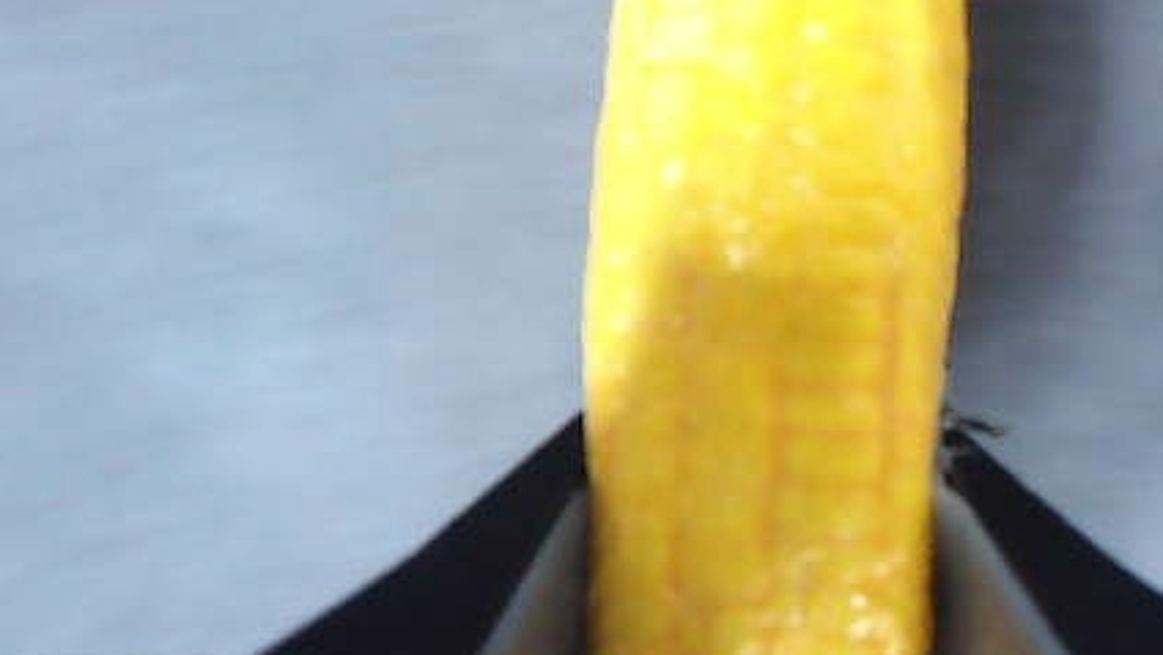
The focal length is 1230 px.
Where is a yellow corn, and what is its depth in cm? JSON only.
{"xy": [780, 157], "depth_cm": 10.5}
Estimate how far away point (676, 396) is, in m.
0.106
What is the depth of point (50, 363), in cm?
17.3
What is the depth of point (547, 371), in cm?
15.6
